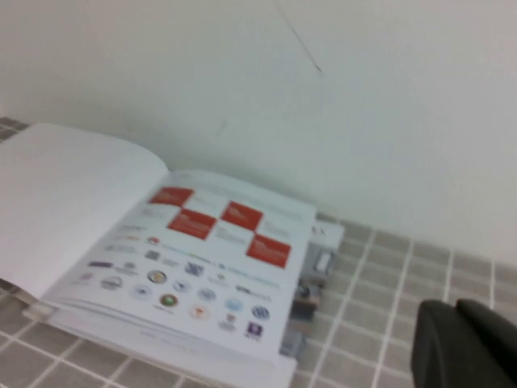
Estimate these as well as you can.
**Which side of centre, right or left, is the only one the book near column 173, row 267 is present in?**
left

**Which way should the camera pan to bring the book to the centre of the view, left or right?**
left

